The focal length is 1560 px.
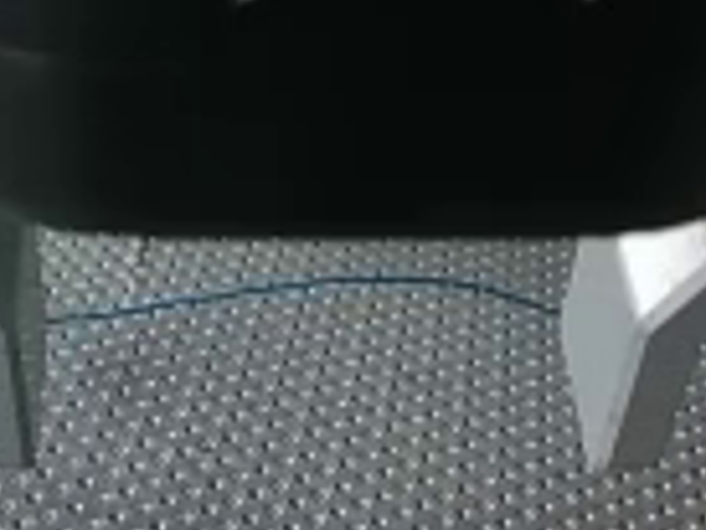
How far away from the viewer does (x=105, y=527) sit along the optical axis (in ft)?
2.304

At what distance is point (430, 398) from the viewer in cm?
84.7

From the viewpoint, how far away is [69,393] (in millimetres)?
786

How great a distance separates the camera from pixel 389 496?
76.4cm

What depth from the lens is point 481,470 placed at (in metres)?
0.796

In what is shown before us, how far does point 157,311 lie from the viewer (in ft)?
2.856

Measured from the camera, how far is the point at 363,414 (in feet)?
2.695
